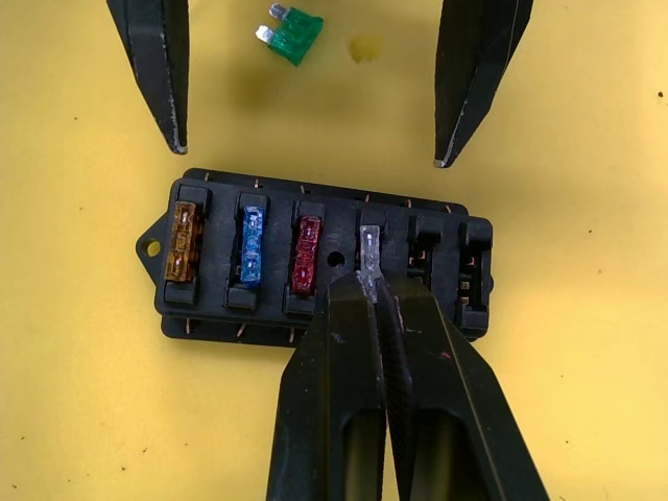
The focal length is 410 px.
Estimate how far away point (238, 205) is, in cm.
10.3
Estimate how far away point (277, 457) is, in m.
0.06
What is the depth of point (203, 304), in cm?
10.0
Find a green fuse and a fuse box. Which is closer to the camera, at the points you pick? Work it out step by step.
Green fuse: pixel (290, 34), depth ≈ 13.8 cm
Fuse box: pixel (314, 262), depth ≈ 10.2 cm
Comparison: 10.2 < 13.8
Answer: fuse box
